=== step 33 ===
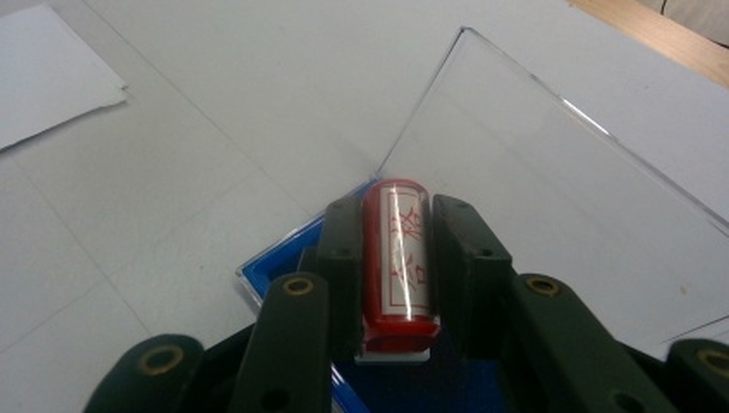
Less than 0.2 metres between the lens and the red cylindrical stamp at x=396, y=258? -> Yes
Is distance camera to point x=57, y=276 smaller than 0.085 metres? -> No
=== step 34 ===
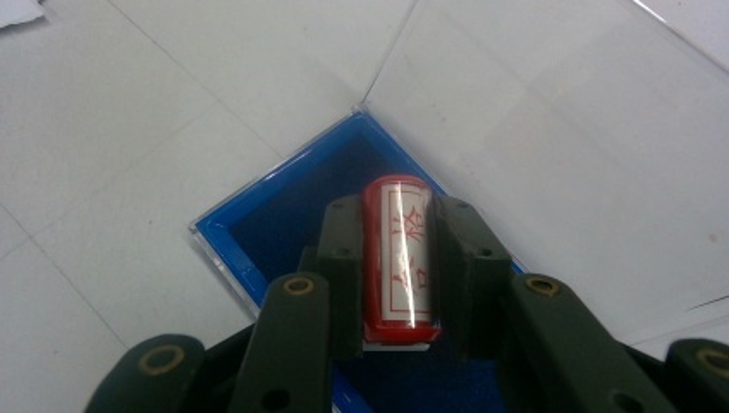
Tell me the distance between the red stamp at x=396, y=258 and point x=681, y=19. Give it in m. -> 0.269 metres
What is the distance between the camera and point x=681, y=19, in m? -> 0.232 metres
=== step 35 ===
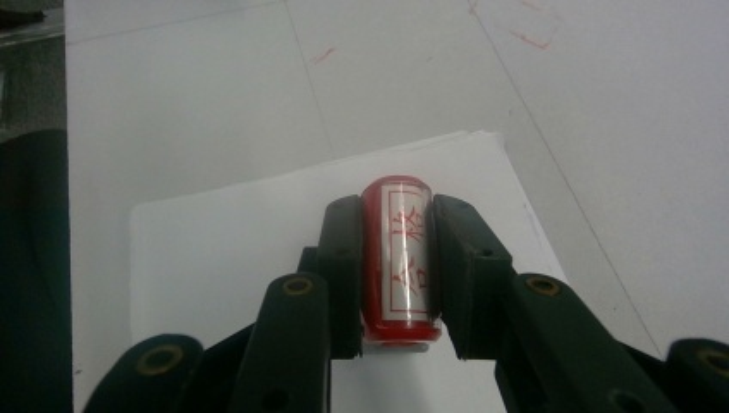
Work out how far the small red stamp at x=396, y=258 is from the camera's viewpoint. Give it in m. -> 0.091 metres
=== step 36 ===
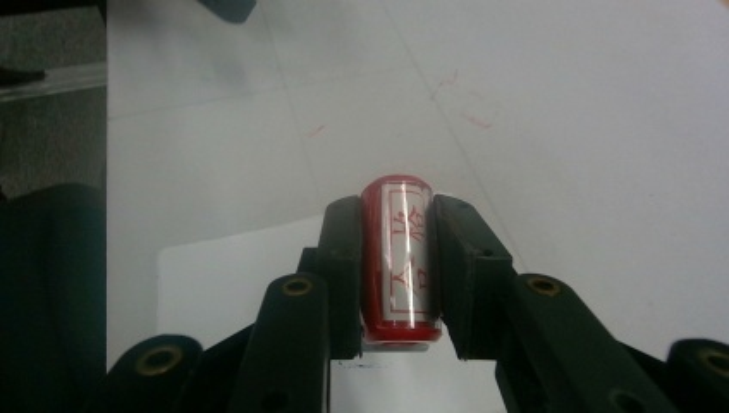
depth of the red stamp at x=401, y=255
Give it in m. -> 0.092 metres
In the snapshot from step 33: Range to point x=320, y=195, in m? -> 0.208 metres
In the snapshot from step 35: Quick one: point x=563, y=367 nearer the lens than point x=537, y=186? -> Yes
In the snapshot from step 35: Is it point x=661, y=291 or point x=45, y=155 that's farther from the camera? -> Point x=45, y=155
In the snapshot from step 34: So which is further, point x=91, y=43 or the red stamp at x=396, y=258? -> Point x=91, y=43
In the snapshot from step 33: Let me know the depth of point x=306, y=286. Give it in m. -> 0.073 metres
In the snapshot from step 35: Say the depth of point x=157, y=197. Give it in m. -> 0.150 metres
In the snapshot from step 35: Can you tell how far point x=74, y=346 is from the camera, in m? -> 0.130 metres
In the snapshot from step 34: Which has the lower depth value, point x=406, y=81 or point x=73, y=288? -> Point x=73, y=288
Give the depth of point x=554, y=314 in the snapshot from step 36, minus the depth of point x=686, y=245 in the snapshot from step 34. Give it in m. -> -0.115 metres
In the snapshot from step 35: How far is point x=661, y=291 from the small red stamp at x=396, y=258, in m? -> 0.119 metres
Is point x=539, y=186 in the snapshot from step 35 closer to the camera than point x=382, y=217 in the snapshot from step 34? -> No
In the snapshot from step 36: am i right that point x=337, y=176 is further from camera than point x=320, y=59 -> No
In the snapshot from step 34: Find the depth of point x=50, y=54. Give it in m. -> 0.172 metres
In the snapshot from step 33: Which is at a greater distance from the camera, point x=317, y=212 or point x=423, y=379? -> Point x=317, y=212
